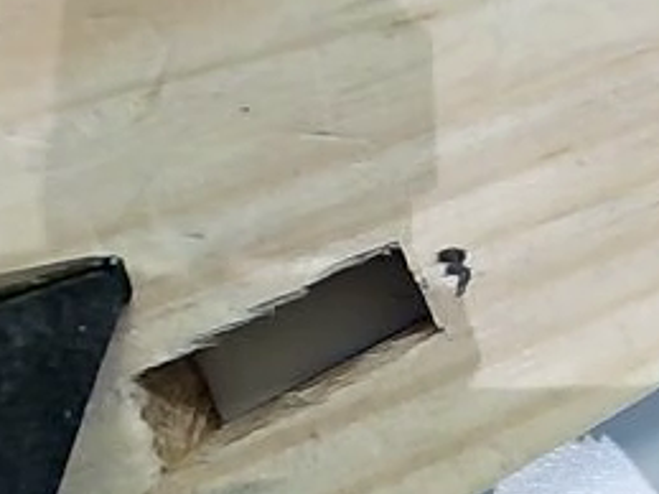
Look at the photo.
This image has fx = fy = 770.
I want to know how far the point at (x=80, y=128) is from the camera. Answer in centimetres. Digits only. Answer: 11
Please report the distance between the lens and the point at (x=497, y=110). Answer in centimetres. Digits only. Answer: 11
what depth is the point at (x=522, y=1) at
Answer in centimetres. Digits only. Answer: 11
